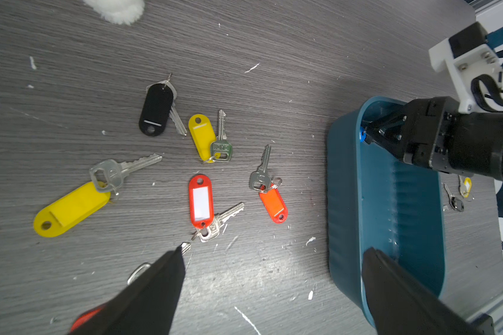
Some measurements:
**Question:** quick one: in the image, would the silver key located at (116,171) go down or up to get to the black fob key located at (157,103)?
**Answer:** up

**Question:** Does the silver key located at (116,171) need moving right or left to be centred horizontally in the frame?
**Answer:** right

